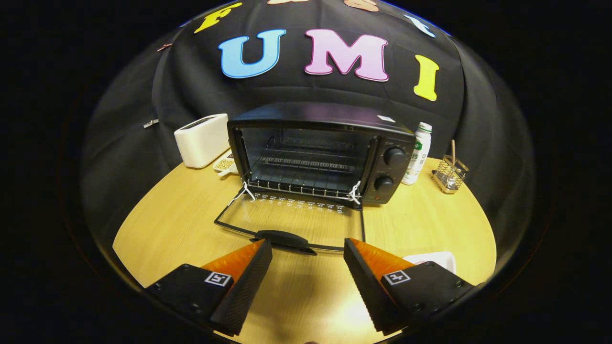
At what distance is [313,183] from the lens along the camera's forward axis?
1.058ft

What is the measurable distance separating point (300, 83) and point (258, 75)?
187 mm

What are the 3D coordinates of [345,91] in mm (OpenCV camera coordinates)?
(147, -413, 541)

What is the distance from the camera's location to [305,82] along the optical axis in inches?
20.64

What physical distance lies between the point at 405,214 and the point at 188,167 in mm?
699

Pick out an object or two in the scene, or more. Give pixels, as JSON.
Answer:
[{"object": "counter", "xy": [167, 220]}]

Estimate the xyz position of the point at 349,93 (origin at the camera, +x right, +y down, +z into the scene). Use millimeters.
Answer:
(164, -404, 547)

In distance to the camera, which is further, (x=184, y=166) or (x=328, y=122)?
(x=184, y=166)

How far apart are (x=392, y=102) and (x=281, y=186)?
2.088ft

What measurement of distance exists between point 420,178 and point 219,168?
2.074 ft

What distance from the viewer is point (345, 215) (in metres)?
0.309

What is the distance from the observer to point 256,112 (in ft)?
0.901

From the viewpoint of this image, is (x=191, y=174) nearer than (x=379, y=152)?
No

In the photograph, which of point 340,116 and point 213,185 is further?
point 213,185

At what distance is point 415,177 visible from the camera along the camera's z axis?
38.7 cm

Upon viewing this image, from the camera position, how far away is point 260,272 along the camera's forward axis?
9.9 cm

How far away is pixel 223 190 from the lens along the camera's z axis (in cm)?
36.1

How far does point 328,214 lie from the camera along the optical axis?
1.025 ft
